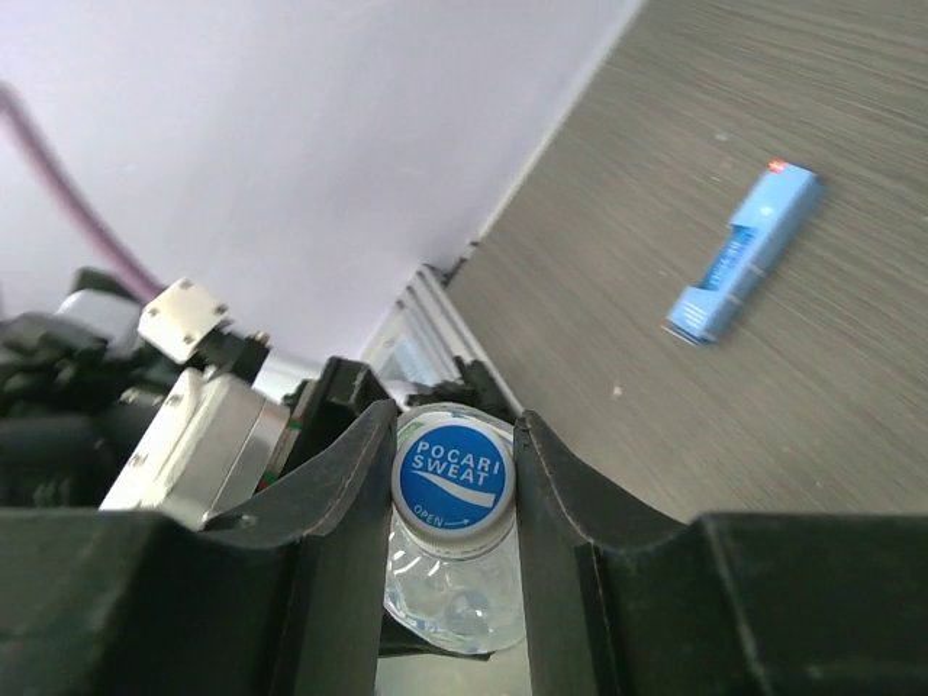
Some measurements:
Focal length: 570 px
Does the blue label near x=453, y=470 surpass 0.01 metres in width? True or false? true
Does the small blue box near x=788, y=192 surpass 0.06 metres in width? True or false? false
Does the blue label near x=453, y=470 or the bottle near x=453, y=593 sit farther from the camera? The bottle, it's more distant.
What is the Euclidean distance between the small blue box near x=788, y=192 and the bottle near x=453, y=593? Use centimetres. Around 44.5 centimetres.
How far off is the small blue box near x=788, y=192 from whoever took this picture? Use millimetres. 461 millimetres.
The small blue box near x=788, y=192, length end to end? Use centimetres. About 16.6 centimetres.
